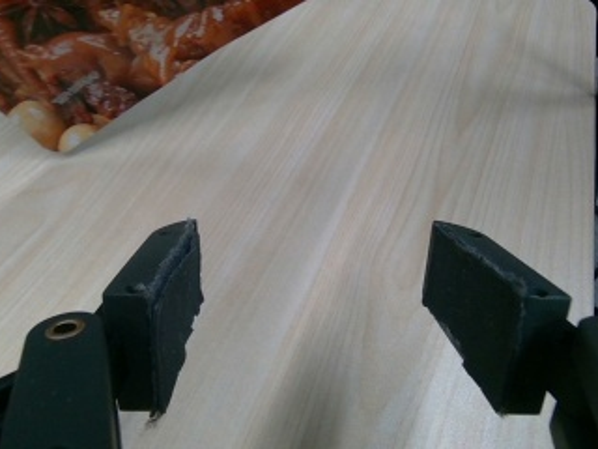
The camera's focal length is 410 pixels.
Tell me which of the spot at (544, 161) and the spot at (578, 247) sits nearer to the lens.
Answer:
the spot at (578, 247)
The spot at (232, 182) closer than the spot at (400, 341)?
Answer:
no
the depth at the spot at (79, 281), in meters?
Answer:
0.163 m
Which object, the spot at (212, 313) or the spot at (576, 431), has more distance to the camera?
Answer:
the spot at (212, 313)
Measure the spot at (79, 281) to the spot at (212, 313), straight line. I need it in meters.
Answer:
0.058 m
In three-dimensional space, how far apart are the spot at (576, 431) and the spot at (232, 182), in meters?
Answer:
0.162 m
